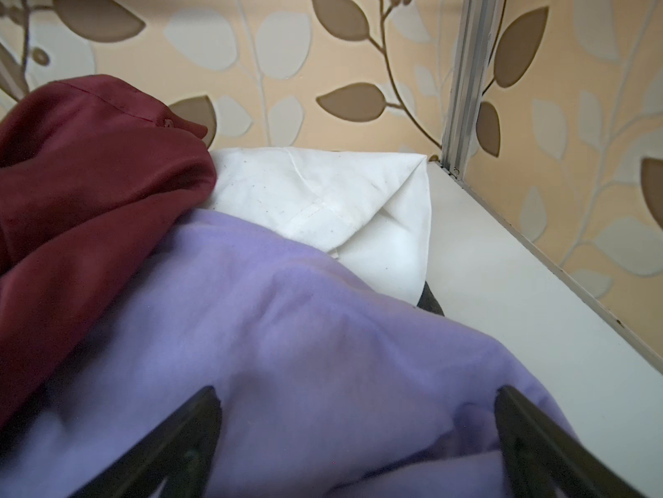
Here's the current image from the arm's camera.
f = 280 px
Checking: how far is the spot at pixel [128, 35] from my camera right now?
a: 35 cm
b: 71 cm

a

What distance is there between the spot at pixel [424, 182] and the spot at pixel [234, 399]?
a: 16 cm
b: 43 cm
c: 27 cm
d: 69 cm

a

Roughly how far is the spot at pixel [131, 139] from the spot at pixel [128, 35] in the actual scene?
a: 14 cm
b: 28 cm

b

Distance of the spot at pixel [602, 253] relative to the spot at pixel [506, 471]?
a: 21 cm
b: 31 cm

b

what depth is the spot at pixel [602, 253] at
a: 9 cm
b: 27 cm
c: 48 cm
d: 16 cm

b

